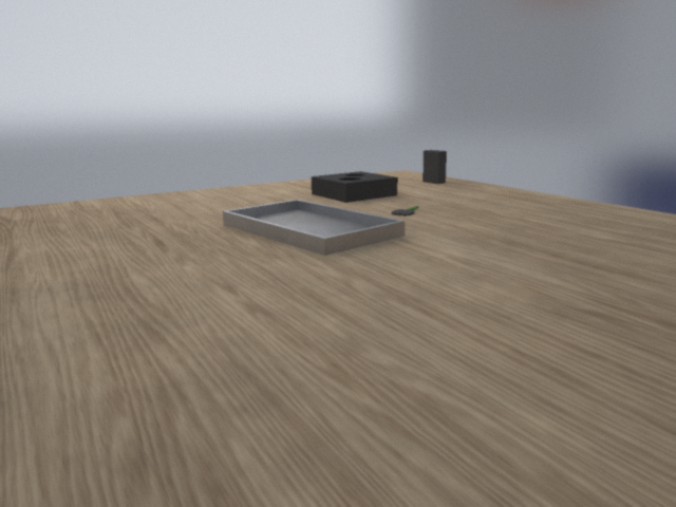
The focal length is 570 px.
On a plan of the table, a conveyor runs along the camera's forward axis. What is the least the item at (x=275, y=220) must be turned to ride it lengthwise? 41 degrees.
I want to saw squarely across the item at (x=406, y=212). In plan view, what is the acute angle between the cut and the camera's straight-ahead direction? 57 degrees.
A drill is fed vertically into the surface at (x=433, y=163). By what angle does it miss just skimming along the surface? 0 degrees.
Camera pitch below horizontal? 15 degrees.
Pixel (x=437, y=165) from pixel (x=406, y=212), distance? 25.8 cm.
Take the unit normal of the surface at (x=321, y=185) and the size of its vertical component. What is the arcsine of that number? 1 degree.
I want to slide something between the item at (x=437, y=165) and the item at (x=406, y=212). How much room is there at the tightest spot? 20.7 cm.
